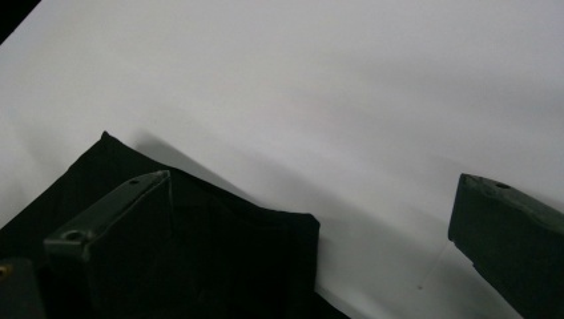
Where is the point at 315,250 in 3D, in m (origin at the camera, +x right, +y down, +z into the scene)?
(0.015, 0.039, 0.125)

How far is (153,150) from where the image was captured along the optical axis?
0.196 meters

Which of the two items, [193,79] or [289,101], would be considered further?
[193,79]

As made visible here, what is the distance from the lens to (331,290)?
11.6 centimetres

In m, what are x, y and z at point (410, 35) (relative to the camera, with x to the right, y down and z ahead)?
(0.068, -0.066, 0.152)

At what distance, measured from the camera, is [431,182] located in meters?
0.118

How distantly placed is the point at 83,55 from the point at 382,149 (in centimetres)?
32.6

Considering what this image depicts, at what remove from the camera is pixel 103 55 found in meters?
0.285

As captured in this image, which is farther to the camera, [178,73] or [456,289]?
[178,73]

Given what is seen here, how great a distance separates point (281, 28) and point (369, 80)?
0.079 m

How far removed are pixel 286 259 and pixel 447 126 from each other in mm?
91

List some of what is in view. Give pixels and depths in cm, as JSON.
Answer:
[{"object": "bare white table", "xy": [333, 100], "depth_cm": 15.4}, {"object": "black cloth", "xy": [200, 245], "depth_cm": 14.4}]

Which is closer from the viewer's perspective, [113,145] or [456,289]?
[456,289]

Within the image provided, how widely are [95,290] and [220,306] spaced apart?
73 mm

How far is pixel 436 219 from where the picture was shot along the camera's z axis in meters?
0.111

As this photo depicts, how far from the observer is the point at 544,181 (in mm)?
102

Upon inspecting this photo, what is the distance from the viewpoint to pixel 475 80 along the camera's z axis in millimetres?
128

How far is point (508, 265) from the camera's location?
69 mm
